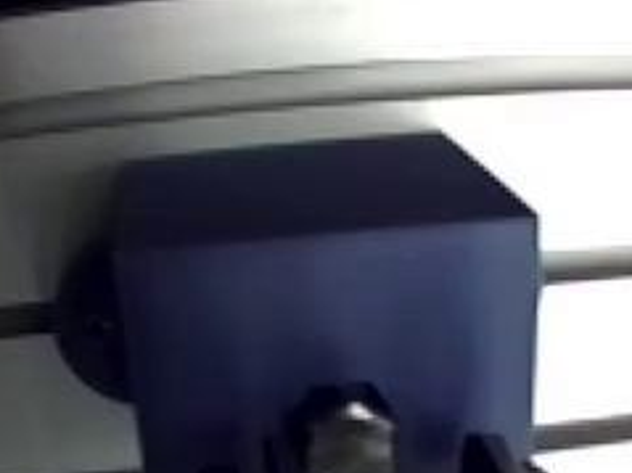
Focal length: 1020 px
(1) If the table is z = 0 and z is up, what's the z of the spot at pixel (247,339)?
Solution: 0.071 m
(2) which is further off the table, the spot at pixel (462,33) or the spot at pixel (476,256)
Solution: the spot at pixel (476,256)
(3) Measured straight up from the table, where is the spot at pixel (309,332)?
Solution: 0.071 m
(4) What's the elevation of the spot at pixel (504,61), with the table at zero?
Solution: 0.000 m
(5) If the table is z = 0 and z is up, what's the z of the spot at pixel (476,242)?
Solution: 0.070 m
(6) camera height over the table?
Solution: 0.232 m
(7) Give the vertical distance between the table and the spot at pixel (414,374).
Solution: 0.072 m
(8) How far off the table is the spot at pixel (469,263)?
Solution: 0.071 m
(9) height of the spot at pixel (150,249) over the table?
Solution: 0.069 m
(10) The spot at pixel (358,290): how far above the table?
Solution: 0.071 m
